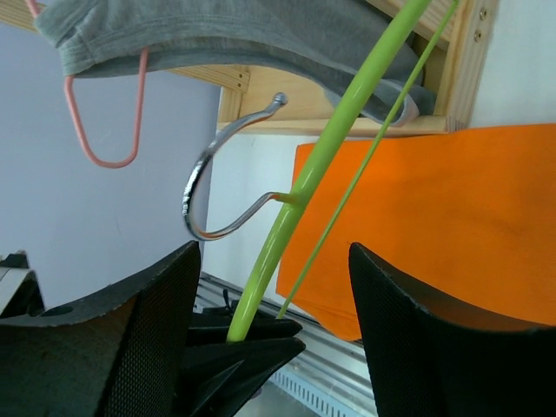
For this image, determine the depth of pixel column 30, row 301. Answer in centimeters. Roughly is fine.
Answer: 18
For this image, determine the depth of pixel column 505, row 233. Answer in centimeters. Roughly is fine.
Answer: 32
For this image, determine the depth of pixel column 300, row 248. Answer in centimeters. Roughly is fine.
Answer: 57
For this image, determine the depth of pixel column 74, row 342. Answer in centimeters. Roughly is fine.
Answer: 6
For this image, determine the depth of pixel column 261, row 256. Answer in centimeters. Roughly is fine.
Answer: 18
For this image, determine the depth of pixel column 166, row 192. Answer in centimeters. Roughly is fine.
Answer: 89
